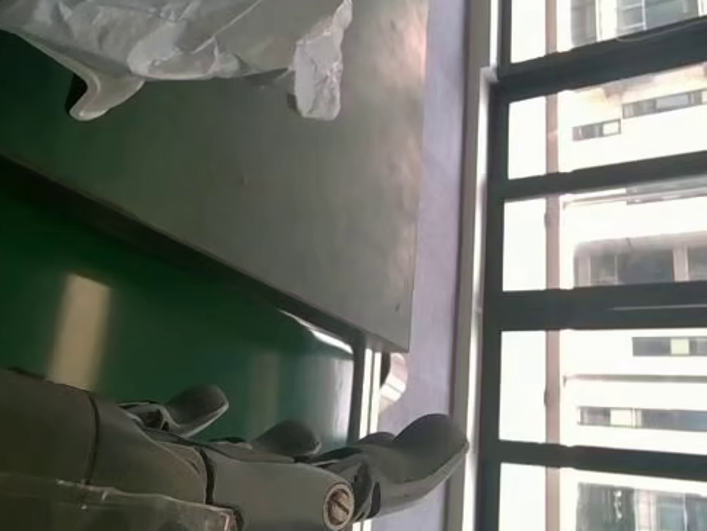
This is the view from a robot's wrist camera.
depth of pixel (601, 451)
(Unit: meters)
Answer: 2.467 m.
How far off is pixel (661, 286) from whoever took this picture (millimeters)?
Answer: 2450 mm.
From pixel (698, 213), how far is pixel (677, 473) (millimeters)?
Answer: 968 mm.
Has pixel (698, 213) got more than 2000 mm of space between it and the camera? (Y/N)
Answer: Y.
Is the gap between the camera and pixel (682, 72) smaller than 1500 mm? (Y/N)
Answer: N.
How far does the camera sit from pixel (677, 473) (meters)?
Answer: 2.365 m.
